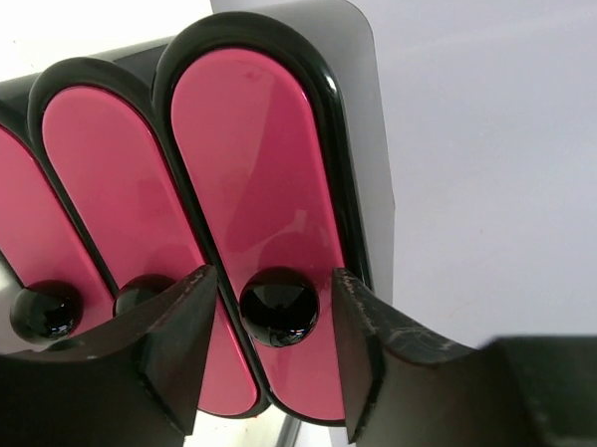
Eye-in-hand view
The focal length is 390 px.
Need depth of point (308, 270) from the camera. 15.2 centimeters
Need depth of point (205, 104) from the camera. 12.7 centimeters
Need depth of point (589, 427) from the camera. 2.9 centimeters
